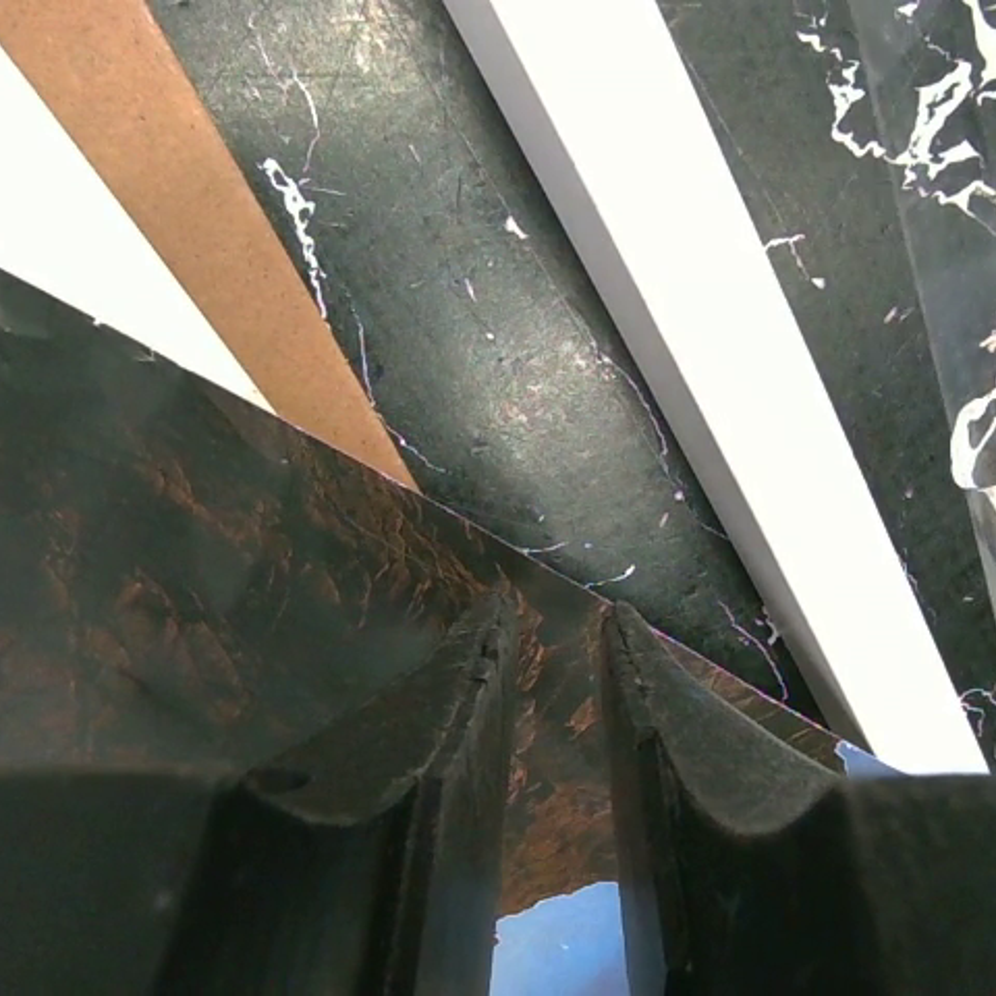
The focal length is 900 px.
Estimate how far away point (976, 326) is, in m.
0.181
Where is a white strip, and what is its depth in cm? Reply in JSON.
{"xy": [582, 67], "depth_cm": 12.2}
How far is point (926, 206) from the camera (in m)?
0.169
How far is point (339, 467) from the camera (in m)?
0.148
